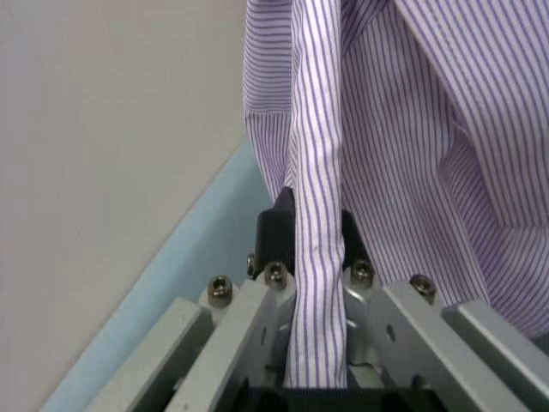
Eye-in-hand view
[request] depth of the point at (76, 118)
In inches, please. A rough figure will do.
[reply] I'd estimate 22 inches.
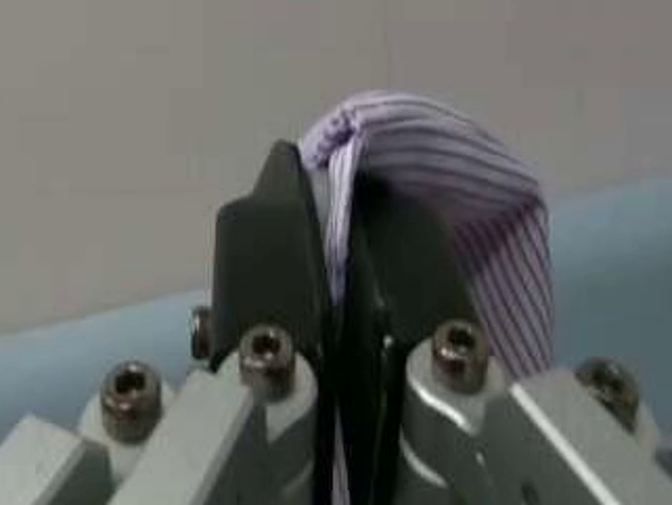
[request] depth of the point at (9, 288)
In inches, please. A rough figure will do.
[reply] I'd estimate 25 inches.
